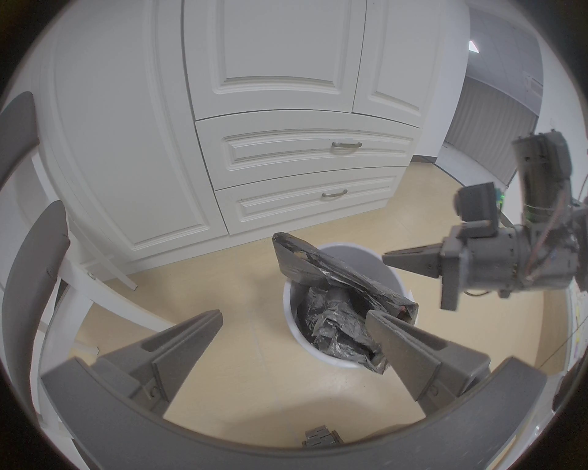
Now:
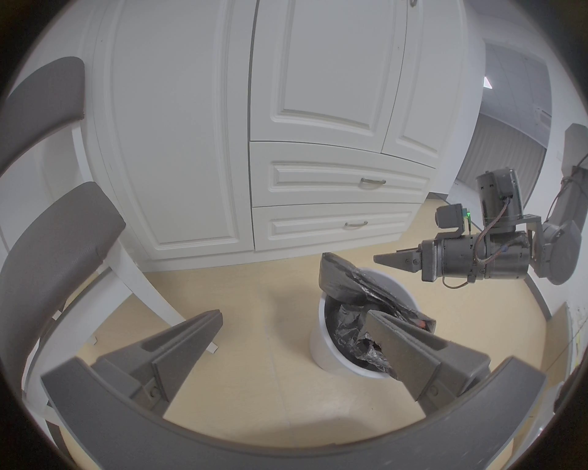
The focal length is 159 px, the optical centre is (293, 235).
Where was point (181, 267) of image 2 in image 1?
[162, 263]
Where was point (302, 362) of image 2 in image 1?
[288, 343]
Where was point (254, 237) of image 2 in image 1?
[225, 222]
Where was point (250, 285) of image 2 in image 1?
[230, 271]
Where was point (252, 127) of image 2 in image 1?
[195, 105]
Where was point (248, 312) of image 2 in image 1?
[230, 299]
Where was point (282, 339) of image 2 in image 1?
[266, 322]
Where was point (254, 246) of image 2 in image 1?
[227, 230]
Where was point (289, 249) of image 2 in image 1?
[266, 228]
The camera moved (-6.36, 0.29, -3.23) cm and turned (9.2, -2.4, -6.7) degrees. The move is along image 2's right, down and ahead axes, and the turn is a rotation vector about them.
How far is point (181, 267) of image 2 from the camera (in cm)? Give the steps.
Same point in image 1: (162, 263)
Lens distortion: too large to triangulate
Depth by eye ≈ 53.7 cm
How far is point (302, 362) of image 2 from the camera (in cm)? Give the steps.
Same point in image 1: (288, 343)
Lens distortion: too large to triangulate
Depth by eye ≈ 37.1 cm
